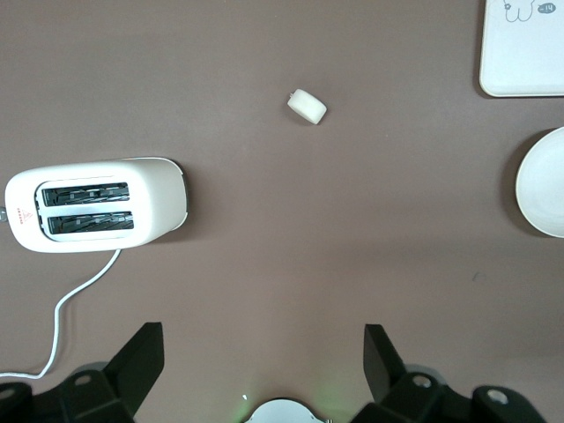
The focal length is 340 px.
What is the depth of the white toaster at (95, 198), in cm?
49.8
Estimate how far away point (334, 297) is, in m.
0.661
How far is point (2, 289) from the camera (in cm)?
68.2
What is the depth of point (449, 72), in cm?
58.9
